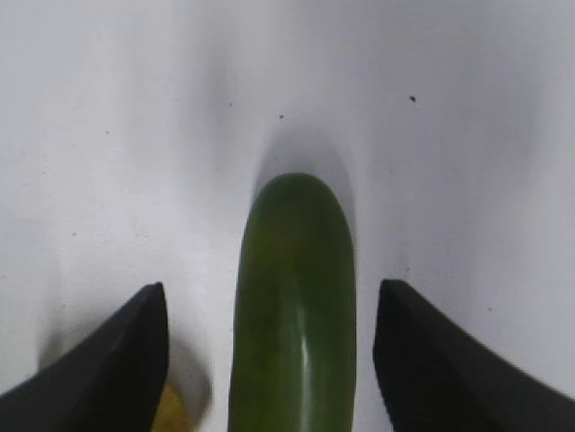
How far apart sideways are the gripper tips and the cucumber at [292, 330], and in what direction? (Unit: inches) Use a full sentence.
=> In the left-right direction, the cucumber at [292, 330] is displaced from the claw by 0.3 inches to the right.
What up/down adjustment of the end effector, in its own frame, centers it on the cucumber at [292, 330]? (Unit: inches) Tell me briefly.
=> The gripper should go 0.9 inches down.
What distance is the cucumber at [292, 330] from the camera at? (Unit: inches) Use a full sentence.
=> Measured from the camera, the cucumber at [292, 330] is 6.0 inches away.
